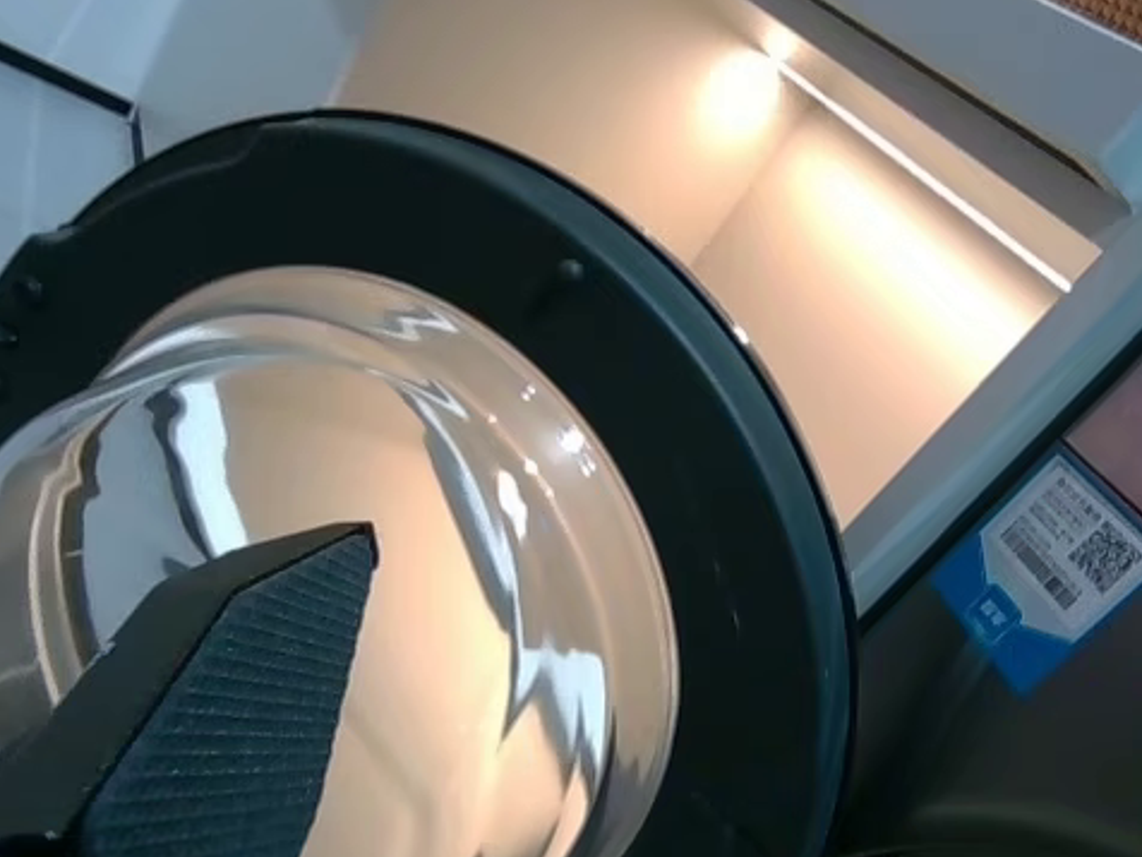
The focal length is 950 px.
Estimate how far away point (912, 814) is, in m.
0.367
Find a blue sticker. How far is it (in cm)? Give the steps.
Location: (1047, 570)
Edge pixels: (974, 638), (1110, 503)
Size in the image = sqrt((1110 - 974)^2 + (638 - 503)^2) = 192 px
Actual size: about 7.1 cm
Depth = focal length * actual size / size in the image = 950 * 7.1 / 192 = 35.1 cm
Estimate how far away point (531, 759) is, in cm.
35.2
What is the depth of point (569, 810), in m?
0.354
